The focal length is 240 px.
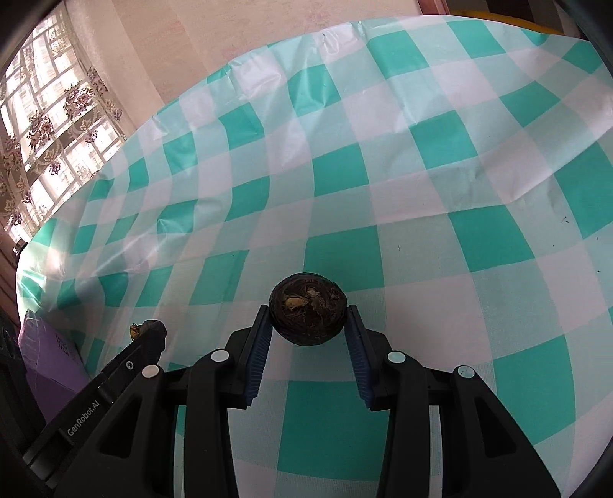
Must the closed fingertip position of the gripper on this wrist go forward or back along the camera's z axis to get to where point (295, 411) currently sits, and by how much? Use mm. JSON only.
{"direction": "back", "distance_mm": 21}

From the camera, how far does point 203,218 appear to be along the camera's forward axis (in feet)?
0.944

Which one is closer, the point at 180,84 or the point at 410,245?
the point at 410,245

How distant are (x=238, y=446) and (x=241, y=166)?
0.301m

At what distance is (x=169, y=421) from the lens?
0.174 ft

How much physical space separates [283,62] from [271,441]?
1.172 feet

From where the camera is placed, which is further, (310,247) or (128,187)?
(128,187)

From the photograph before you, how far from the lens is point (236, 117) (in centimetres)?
26.7

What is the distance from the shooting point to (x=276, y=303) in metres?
0.116

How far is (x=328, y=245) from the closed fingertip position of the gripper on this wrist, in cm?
6.8

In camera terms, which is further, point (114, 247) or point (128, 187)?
point (128, 187)

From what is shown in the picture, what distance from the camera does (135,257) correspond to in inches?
10.73

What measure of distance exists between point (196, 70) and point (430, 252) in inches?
38.80

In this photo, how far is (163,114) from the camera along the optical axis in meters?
0.273

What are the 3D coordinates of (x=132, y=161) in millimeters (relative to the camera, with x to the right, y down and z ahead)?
(-320, -170, 318)

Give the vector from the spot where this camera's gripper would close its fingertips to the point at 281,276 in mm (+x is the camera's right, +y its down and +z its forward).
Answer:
(-22, -20, 48)

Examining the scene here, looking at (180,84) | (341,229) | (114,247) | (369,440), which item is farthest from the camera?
(180,84)

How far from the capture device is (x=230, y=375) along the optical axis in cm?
7.1

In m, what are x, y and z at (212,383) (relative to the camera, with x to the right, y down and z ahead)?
(-0.031, 0.041, 0.063)

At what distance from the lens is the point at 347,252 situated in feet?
0.553

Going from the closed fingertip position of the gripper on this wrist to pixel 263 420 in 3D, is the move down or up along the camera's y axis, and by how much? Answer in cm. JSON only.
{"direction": "down", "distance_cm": 5.9}

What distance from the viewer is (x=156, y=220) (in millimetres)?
279

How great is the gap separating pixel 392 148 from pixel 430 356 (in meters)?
0.190

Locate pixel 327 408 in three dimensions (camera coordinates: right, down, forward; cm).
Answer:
(1.0, 8.1, 10.4)

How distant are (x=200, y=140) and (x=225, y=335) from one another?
0.925 feet

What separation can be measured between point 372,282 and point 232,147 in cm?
26.4

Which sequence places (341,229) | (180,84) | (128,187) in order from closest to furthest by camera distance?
(341,229), (128,187), (180,84)
